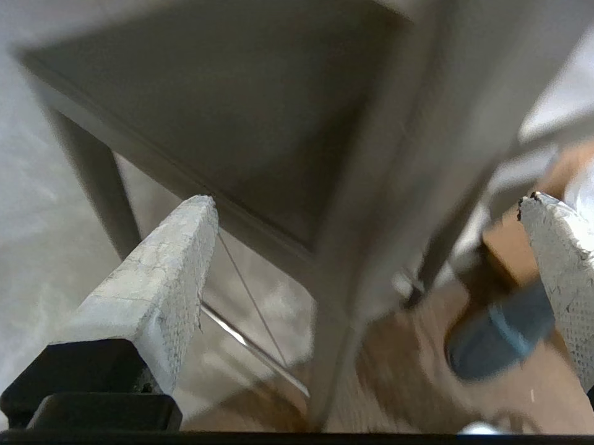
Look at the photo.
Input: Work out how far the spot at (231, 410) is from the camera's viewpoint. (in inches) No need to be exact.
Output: 29 inches
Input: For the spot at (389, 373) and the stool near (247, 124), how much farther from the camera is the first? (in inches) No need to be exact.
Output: 17 inches
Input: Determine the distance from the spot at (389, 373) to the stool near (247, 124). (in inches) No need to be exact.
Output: 25 inches
